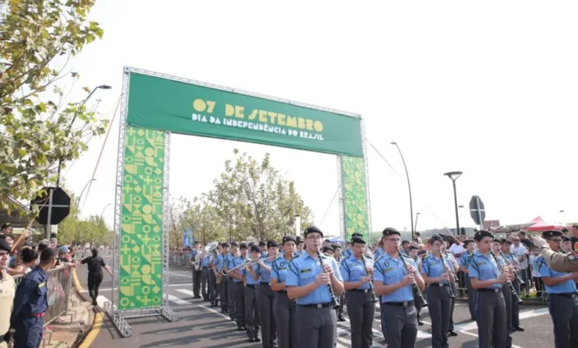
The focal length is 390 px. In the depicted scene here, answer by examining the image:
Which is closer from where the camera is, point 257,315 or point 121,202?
point 257,315

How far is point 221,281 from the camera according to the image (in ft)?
43.2

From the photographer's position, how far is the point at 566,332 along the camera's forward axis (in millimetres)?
6164

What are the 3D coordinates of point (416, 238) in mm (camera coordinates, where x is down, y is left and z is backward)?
(2302, -4539, -14016)

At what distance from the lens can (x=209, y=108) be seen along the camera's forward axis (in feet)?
43.6

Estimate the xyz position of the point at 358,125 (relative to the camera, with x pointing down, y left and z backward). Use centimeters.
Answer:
(-209, -298, -1697)

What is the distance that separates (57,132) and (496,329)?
722cm

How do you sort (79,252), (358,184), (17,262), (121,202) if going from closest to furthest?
1. (17,262)
2. (121,202)
3. (358,184)
4. (79,252)

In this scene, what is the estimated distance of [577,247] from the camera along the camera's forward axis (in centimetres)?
553

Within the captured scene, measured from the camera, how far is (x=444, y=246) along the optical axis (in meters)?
9.38

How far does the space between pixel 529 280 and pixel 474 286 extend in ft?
36.4

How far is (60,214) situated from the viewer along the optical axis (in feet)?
27.5

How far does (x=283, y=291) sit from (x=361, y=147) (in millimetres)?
10795

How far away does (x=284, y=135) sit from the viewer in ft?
48.5

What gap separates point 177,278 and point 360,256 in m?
19.9

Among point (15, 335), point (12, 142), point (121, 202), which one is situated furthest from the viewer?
point (121, 202)

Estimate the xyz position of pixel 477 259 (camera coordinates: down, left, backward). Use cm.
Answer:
(148, -325, -680)

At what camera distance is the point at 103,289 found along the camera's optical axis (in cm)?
1914

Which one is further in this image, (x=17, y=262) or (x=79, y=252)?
(x=79, y=252)

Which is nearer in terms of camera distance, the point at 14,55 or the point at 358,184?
the point at 14,55

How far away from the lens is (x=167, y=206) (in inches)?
469

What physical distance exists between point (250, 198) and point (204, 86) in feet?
60.0

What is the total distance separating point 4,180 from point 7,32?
1745mm
